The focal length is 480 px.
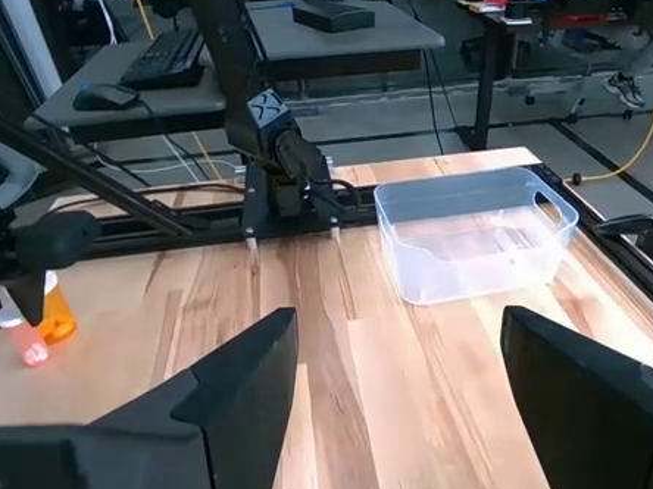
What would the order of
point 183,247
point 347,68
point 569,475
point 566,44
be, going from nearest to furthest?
1. point 569,475
2. point 183,247
3. point 347,68
4. point 566,44

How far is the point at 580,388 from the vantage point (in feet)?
0.233

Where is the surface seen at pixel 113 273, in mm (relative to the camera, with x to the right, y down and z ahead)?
(-249, 35, 577)

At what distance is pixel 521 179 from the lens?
57.5cm

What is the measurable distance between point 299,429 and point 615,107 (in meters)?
3.386

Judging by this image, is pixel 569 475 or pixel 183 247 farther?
pixel 183 247

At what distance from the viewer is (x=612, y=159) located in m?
2.503

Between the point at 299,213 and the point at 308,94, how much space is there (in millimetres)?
3152

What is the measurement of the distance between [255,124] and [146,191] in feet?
0.912

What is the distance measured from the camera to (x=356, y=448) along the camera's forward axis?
365 millimetres

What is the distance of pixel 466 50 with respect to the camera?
3.411m

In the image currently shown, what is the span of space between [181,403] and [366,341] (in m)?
0.401

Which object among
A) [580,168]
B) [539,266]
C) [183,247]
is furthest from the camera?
[580,168]

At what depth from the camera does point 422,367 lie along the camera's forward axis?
0.422 metres

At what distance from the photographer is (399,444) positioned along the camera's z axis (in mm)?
365

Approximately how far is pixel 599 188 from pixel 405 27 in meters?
1.786

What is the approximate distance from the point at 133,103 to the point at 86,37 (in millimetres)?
2944

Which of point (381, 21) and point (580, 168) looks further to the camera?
point (580, 168)

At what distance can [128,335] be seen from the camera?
1.605 feet

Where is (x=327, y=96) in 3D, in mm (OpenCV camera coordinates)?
(13, -1111, 3564)

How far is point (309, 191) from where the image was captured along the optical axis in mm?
622

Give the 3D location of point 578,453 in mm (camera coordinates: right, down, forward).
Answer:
(40, 33, 73)

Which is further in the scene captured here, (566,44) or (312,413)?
(566,44)
